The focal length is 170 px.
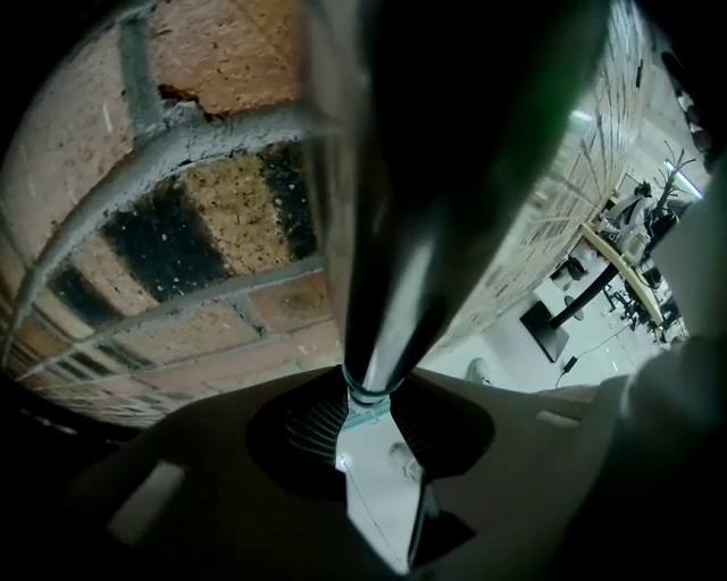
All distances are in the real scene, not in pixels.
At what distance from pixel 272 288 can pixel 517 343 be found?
4.689 feet

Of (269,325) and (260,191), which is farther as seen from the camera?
(269,325)

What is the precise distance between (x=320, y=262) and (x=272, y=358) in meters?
0.116

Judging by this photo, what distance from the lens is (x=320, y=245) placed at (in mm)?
80

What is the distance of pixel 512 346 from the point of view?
911mm

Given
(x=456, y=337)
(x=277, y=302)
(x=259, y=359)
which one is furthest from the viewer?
(x=456, y=337)

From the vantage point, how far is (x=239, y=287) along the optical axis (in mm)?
74

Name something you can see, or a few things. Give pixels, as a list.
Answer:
- teal collar [368, 388]

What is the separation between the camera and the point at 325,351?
17.7cm

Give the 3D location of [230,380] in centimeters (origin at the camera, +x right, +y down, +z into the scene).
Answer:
(-15.0, 10.3, 14.6)

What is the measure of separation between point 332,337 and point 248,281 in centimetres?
10.2

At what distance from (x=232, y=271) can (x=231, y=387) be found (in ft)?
0.634

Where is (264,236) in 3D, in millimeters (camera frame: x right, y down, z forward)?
(-41, -21, 62)

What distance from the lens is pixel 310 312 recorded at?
11.5cm

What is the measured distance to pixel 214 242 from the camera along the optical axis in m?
0.053

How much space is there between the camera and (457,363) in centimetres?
83.1

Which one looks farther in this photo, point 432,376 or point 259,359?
point 259,359

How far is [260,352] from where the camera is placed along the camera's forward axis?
127mm
